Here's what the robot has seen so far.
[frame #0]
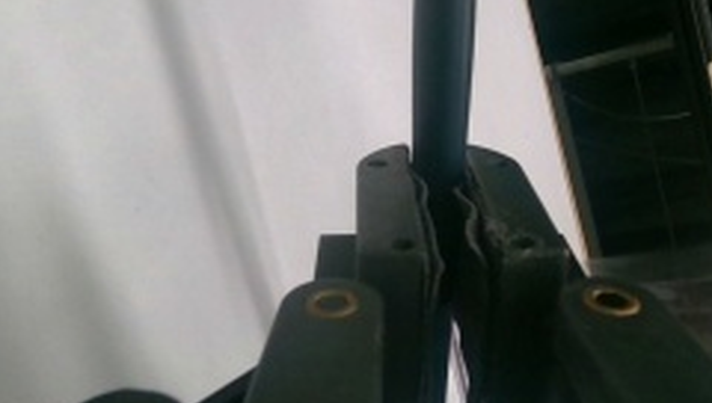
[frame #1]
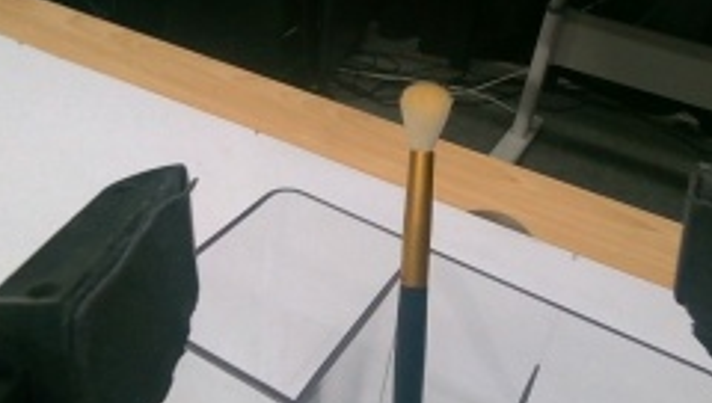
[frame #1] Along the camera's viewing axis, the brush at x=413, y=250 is 16.4cm out.
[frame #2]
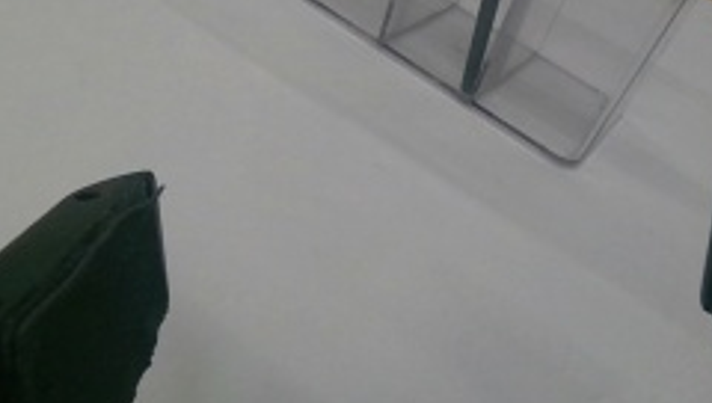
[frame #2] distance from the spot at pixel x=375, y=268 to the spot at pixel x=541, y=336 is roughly 4.6cm
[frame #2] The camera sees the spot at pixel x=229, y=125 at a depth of 19.2cm.
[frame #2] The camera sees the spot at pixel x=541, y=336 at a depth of 16.7cm.
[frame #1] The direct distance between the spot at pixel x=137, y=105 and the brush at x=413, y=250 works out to 29.8cm.
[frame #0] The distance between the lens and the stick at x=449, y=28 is 8.4cm.
